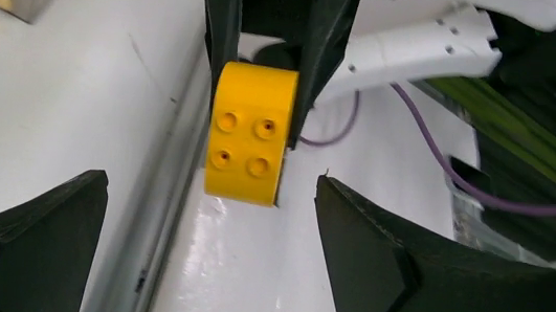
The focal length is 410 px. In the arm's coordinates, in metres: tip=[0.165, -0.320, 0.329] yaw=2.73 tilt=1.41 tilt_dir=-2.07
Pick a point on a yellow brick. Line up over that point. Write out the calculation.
Yellow brick: at (251, 133)
Where the gripper would land: (59, 293)
Offset right in the image ≈ 0.019 m
Offset up in the image ≈ 0.027 m
Image right, in the arm's axes = (cos(yaw), sin(yaw)) = (cos(2.73), sin(2.73)) = (-0.916, 0.400)
Image up, in the arm's axes = (-sin(yaw), cos(yaw)) = (-0.400, -0.916)
Move = offset right * image right + offset up * image up = 0.019 * (-0.916, 0.400) + 0.027 * (-0.400, -0.916) = (-0.028, -0.017) m
Target = tip + move = (0.165, -0.320) + (-0.028, -0.017) = (0.137, -0.337) m
Distance to move = sqrt((-0.028)^2 + (-0.017)^2) = 0.033 m
Lined up already (within 0.02 m)? 0.033 >= 0.02, so no
